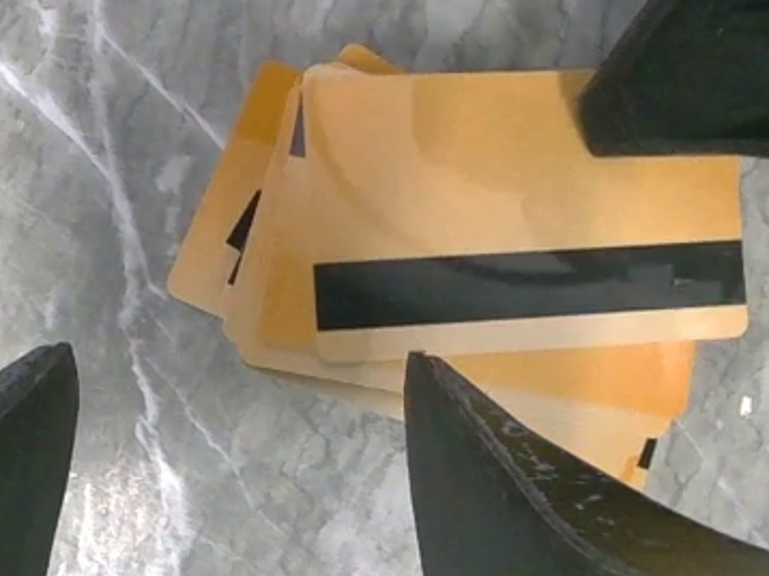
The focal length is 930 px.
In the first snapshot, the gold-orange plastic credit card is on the right.
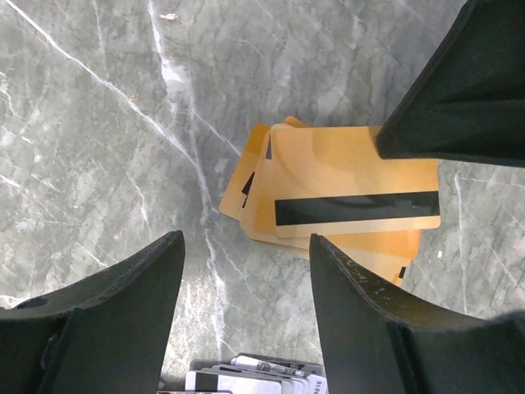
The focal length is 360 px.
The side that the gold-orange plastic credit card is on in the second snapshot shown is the right.
